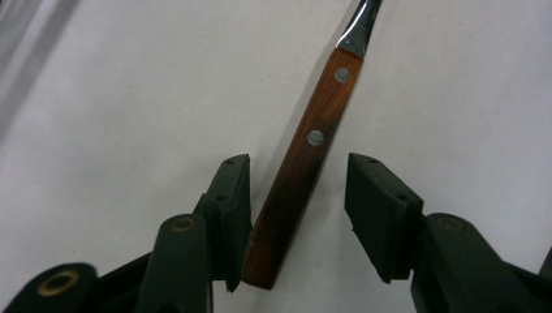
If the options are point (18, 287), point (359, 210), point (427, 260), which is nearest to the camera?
point (427, 260)

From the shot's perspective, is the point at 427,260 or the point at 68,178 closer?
the point at 427,260

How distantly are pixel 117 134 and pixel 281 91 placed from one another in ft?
0.230

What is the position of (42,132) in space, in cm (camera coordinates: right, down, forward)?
(-9.5, -1.0, 11.4)

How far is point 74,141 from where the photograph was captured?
0.115 metres

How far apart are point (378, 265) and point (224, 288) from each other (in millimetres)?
67

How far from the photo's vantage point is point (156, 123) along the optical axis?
0.383ft

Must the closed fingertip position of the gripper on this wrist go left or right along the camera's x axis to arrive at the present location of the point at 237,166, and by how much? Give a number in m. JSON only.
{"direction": "left", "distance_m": 0.022}

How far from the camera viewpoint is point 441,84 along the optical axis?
12.2 centimetres

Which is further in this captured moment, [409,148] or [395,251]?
[409,148]

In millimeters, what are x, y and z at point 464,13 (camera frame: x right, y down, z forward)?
(83, -63, 123)

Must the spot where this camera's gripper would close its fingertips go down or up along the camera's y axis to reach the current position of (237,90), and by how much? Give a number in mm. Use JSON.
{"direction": "up", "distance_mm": 35}

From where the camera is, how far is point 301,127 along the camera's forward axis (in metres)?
0.110

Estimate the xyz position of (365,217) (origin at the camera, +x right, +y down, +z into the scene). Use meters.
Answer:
(0.027, 0.018, 0.086)

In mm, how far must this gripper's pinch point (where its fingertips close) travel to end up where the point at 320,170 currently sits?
11

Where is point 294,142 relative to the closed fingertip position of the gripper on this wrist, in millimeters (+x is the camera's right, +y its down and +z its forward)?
(-2, -13, -4)

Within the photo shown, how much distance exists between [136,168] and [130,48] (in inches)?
1.96

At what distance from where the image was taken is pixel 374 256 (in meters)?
0.081

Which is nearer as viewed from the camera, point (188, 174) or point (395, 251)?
point (395, 251)

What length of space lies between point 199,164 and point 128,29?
6.4 centimetres

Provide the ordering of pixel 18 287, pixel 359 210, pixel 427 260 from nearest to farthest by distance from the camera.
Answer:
pixel 427 260, pixel 359 210, pixel 18 287

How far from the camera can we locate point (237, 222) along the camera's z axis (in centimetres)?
7.2

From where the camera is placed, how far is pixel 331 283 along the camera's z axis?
11.8 centimetres

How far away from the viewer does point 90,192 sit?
4.53 inches

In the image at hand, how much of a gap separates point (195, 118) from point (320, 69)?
2.22 inches

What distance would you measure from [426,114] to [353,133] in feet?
0.109

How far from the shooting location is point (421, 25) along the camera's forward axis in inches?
4.81
